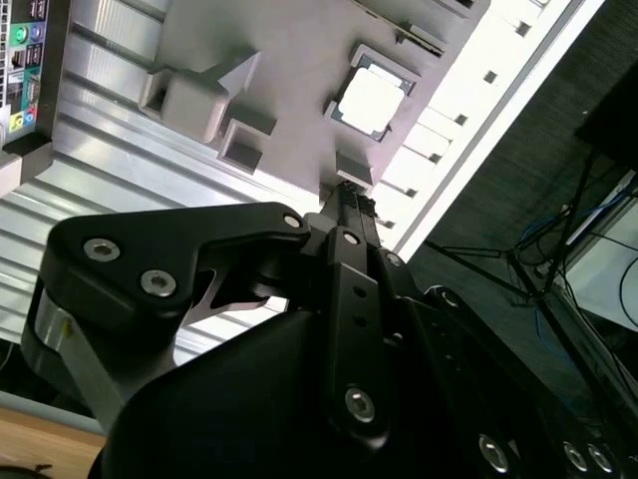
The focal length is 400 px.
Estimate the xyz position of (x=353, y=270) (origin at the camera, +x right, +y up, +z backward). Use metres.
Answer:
(0.009, -0.008, -0.101)

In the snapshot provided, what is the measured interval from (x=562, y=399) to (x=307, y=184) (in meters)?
2.010

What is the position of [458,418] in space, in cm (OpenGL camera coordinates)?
(2.5, -3.2, -6.9)

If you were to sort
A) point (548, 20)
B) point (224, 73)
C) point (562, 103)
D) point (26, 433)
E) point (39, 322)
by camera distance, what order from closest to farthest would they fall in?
1. point (39, 322)
2. point (224, 73)
3. point (548, 20)
4. point (26, 433)
5. point (562, 103)

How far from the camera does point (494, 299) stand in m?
1.517

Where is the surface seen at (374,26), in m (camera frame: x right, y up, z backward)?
(0.044, 0.163, -0.303)

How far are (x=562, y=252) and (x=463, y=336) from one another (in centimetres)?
118.3

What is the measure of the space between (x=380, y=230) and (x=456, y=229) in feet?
3.441

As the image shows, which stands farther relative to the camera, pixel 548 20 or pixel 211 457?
pixel 548 20

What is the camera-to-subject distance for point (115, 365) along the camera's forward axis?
2.67 inches

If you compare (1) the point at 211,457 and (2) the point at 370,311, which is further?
(2) the point at 370,311

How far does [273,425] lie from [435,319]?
0.050 metres

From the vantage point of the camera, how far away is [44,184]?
15.44 inches

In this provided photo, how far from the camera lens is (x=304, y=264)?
11.2cm

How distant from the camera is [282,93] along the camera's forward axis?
33.2 centimetres

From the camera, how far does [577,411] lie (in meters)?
1.858

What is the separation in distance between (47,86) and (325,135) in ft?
0.767

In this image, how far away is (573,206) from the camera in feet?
3.761

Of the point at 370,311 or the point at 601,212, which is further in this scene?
the point at 601,212

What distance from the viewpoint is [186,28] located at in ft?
1.015

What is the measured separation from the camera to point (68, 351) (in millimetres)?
76

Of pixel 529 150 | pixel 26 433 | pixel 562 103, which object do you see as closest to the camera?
pixel 26 433

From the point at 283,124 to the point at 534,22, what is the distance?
0.701 ft
